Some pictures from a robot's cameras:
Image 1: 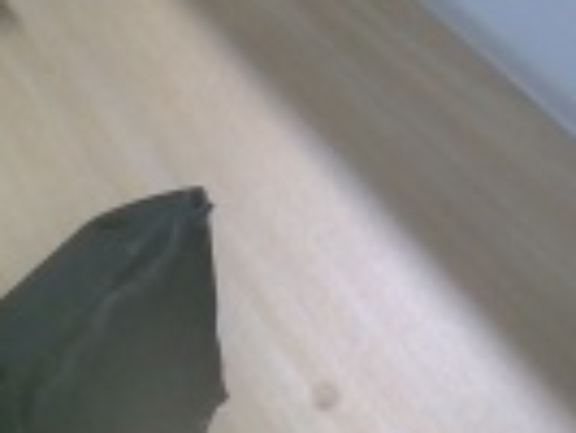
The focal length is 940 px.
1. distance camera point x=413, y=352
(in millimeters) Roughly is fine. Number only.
207
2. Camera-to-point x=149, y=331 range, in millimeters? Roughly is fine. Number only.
86
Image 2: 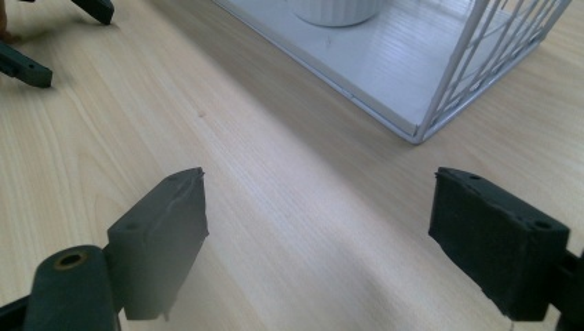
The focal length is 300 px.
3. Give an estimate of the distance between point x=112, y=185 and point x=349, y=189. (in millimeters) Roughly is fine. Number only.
144
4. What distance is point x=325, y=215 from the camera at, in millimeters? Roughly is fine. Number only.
164
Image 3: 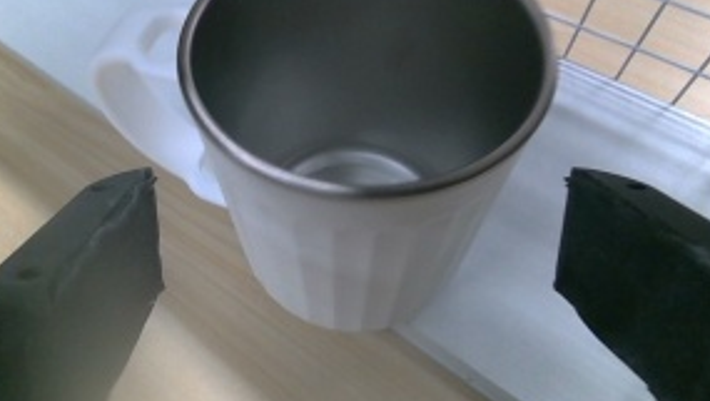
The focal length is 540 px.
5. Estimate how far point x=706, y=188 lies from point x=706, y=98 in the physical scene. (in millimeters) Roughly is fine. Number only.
64
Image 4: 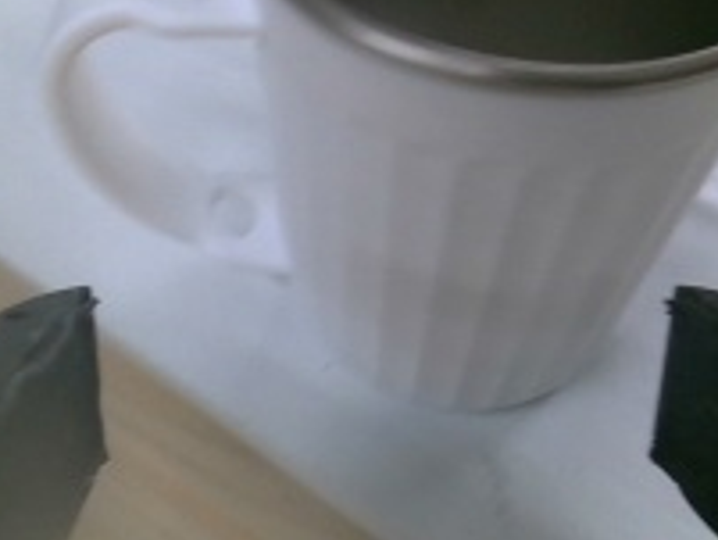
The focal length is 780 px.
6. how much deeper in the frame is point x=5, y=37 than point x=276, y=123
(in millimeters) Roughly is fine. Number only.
128
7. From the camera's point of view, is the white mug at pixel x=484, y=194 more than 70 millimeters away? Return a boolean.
True
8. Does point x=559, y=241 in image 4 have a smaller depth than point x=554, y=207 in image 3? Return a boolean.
True
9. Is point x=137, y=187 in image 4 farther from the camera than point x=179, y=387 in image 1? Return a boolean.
True
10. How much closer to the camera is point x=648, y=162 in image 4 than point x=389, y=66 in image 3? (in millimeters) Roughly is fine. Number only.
70
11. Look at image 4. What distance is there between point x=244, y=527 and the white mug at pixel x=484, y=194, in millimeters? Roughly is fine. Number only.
105
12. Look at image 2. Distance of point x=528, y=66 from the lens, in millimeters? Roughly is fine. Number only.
223
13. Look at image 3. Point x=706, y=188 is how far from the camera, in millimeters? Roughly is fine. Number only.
229
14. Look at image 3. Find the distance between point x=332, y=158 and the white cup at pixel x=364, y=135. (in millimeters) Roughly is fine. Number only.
15
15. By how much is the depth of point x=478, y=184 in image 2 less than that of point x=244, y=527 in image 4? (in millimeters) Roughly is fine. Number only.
94
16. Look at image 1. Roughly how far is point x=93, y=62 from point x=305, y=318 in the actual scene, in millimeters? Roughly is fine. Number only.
106
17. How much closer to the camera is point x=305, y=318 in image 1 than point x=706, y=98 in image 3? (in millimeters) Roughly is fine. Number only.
49
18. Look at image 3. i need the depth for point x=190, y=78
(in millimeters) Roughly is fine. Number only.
113
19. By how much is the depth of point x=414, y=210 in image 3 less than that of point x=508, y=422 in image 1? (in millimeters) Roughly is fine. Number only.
84
